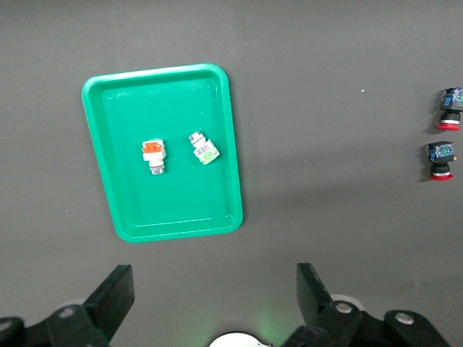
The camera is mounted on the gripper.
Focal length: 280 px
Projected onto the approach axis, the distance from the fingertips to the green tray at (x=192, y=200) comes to forty-two centimetres.
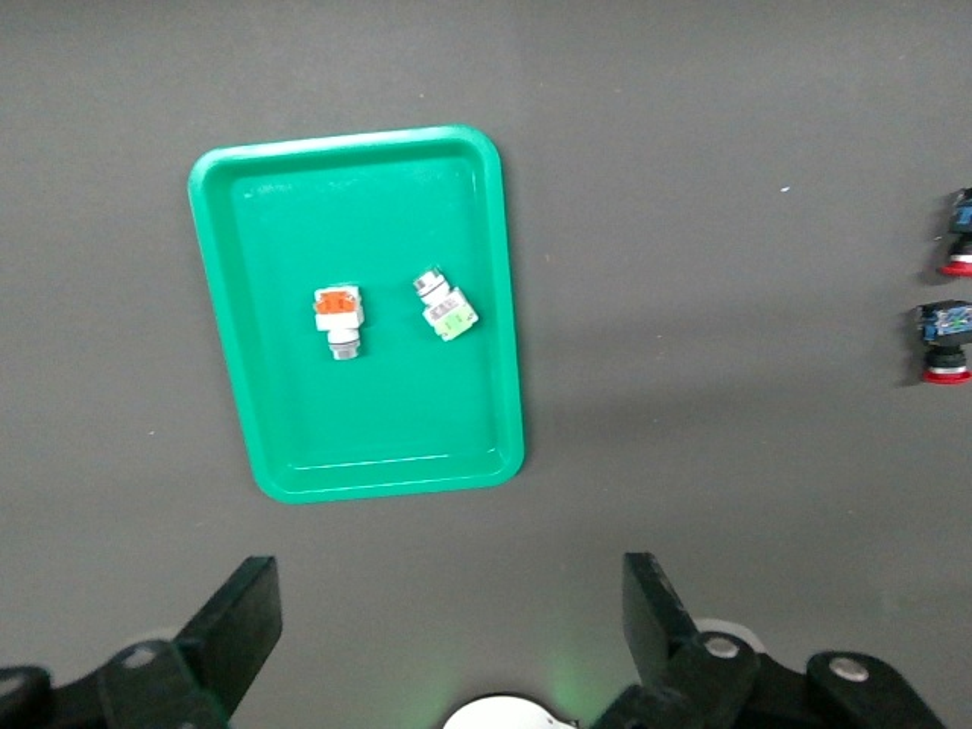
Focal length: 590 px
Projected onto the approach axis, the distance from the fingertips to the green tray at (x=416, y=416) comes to forty-two centimetres.
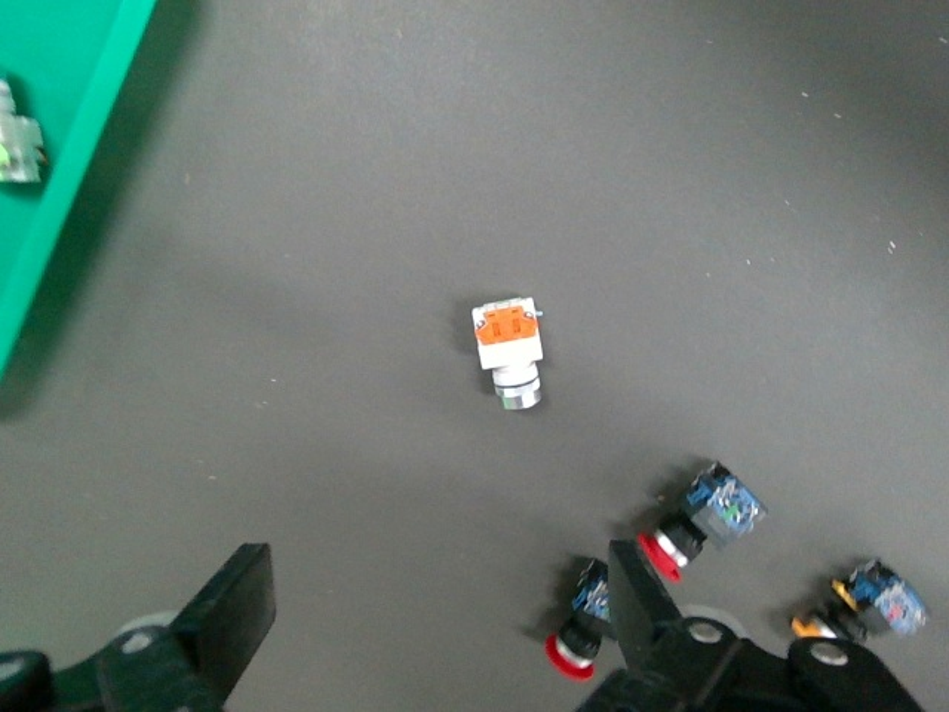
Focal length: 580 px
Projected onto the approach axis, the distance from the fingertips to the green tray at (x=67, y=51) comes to eighteen centimetres.
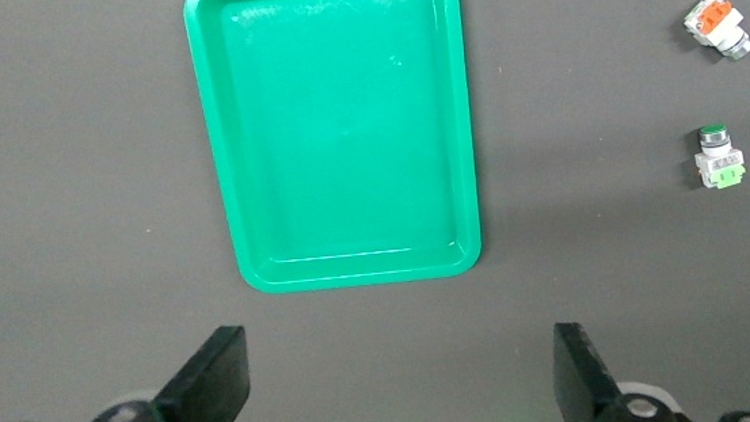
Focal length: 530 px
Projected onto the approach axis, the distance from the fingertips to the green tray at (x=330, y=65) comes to thirty-nine centimetres.
